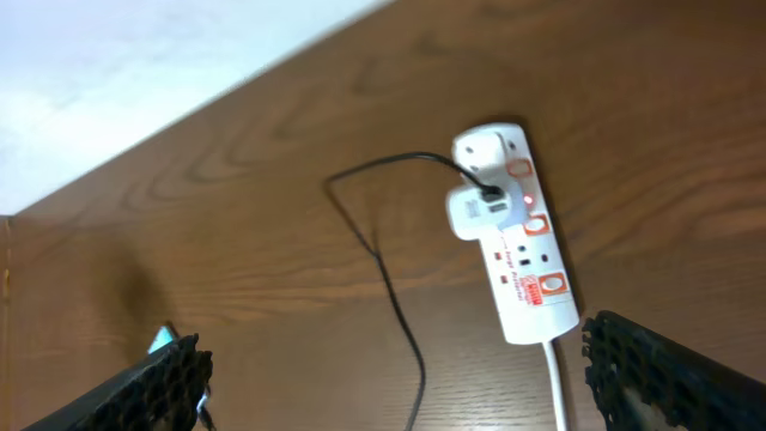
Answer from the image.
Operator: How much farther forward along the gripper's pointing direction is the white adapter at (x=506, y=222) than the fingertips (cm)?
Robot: About 23.0 cm.
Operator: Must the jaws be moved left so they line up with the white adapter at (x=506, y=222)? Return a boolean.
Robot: false
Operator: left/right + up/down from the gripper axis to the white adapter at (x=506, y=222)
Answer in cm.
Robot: 10.8 cm to the right and 7.4 cm down.
